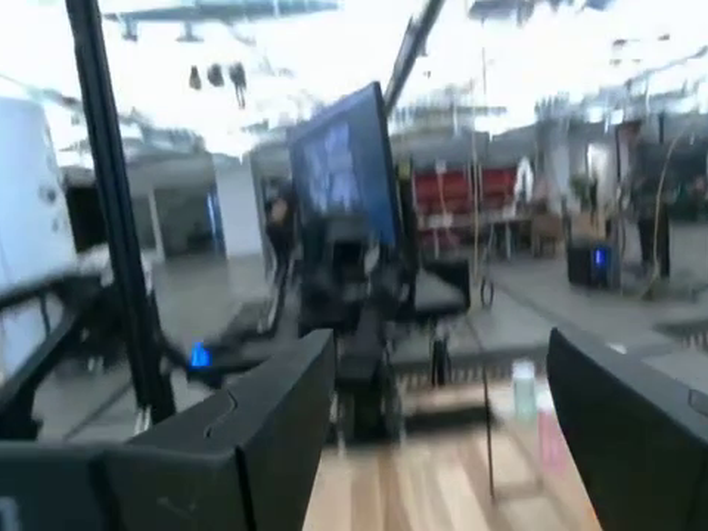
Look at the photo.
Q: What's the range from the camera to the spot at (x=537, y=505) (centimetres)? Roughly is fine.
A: Roughly 63 cm.
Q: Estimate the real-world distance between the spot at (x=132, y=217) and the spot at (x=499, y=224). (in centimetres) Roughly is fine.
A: About 439 cm apart.
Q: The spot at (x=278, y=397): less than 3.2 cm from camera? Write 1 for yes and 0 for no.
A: 0
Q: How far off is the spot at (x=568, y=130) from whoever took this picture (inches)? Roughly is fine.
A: It's roughly 176 in from the lens.
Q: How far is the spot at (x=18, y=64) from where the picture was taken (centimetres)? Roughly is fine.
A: 354 cm, roughly.
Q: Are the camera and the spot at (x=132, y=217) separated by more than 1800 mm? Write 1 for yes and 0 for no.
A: 0
